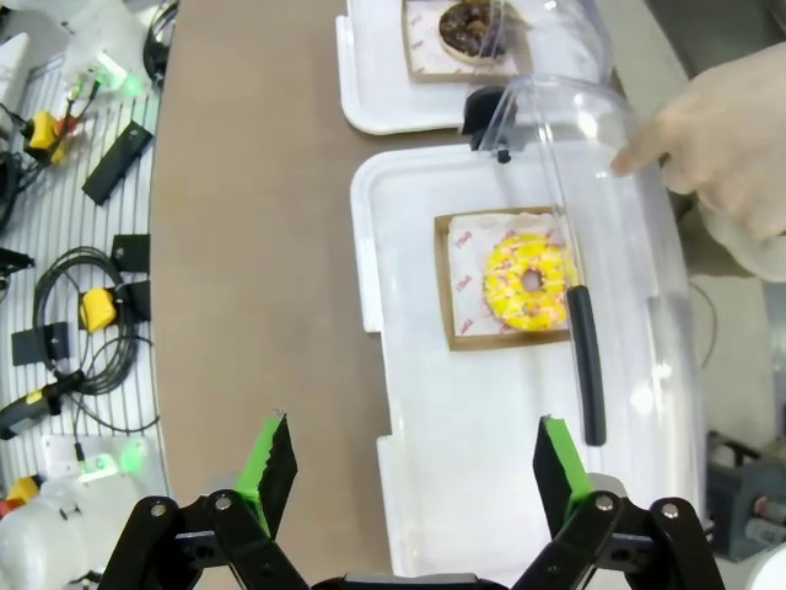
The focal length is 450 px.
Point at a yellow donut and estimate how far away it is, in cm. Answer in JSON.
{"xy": [525, 283], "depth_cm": 42.2}
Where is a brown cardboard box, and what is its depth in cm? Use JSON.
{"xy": [522, 338], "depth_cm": 42.1}
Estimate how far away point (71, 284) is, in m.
0.612
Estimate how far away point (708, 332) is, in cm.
127.8
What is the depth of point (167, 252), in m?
0.464
